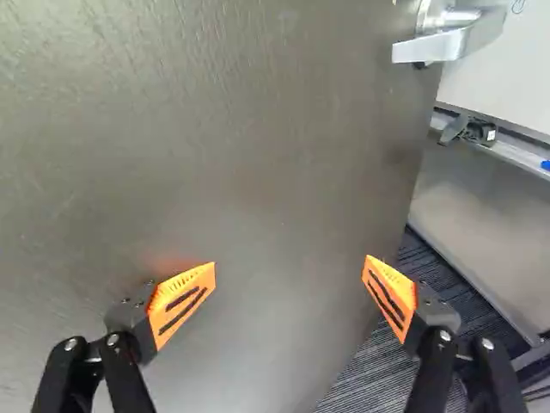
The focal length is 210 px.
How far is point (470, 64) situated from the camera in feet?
2.07

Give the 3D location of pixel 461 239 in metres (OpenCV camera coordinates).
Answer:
(0.847, 0.115, 0.956)

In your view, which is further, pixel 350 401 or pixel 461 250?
pixel 461 250

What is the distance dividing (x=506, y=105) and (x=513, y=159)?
15.7 cm

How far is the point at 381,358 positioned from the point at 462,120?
35.27 inches

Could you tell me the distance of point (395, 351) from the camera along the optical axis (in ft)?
2.66

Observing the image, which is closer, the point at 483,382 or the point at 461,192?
the point at 483,382

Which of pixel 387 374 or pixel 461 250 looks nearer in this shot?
pixel 387 374

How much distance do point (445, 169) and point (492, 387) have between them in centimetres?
113.4

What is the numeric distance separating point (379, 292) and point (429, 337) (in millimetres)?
51

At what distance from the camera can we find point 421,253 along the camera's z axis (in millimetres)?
1095

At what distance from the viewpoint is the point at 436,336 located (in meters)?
0.10

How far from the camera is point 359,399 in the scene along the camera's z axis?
0.73 m

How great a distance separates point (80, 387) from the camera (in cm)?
8.5

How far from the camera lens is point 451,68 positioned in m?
0.69

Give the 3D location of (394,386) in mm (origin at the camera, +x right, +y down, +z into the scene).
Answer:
(412, 628, 737)

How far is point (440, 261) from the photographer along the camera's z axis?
1040 mm
